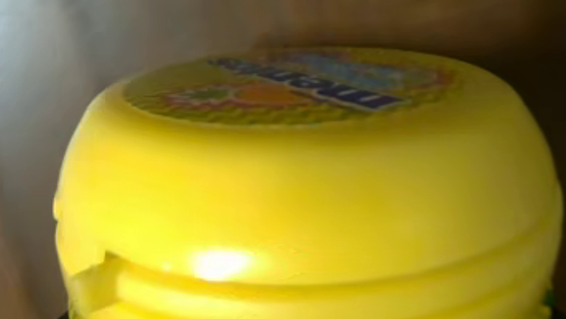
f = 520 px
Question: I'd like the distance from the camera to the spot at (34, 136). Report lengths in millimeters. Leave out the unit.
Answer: 97

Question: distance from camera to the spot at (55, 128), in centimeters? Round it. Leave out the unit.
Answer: 10

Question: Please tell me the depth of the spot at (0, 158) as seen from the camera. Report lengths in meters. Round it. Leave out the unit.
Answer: 0.10

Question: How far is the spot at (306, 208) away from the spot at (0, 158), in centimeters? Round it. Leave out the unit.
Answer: 7

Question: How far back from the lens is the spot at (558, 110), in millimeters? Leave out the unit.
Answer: 93

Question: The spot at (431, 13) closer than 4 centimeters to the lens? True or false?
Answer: false

